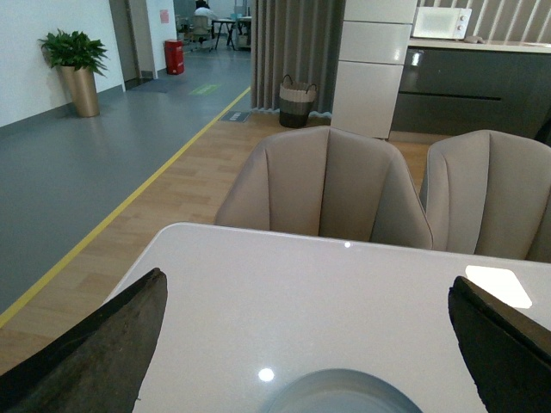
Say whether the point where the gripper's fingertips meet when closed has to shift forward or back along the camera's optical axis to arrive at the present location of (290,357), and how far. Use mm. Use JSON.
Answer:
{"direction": "forward", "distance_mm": 381}

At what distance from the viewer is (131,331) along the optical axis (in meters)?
0.079

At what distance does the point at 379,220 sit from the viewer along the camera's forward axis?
2.604 feet

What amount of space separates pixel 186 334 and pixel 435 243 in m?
0.587

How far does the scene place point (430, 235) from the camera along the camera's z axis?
2.426 ft

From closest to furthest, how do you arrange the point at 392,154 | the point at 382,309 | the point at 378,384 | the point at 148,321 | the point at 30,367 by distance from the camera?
the point at 30,367 → the point at 148,321 → the point at 378,384 → the point at 382,309 → the point at 392,154

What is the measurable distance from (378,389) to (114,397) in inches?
16.96

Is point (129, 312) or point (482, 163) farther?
point (482, 163)

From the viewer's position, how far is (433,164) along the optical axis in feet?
2.639

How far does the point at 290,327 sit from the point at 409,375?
178 millimetres

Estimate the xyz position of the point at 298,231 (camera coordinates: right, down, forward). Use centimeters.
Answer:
(5.6, 5.0, 83.9)

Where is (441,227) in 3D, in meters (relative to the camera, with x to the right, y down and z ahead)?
(0.385, 0.037, 0.793)

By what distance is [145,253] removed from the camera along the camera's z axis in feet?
2.265

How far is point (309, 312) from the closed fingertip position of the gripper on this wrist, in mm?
483

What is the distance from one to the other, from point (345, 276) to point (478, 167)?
0.436 m

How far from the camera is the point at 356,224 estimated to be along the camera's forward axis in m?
0.809

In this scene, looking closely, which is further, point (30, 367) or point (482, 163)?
point (482, 163)

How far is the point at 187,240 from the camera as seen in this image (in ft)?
2.419

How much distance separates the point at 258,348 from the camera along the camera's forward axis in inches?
19.59

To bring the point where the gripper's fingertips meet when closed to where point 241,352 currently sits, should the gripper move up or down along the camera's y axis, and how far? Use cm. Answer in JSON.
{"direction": "down", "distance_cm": 18.0}

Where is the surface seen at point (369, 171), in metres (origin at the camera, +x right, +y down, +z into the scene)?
(0.211, -0.089, 0.766)

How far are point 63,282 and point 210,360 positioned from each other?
1401mm

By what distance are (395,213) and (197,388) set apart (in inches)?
21.03

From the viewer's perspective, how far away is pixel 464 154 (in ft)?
2.609

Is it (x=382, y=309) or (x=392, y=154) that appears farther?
(x=392, y=154)

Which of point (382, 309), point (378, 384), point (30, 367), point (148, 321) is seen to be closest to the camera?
point (30, 367)

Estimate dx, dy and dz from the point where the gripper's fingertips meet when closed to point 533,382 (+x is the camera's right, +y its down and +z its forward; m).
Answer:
(0.045, 0.014, -0.031)
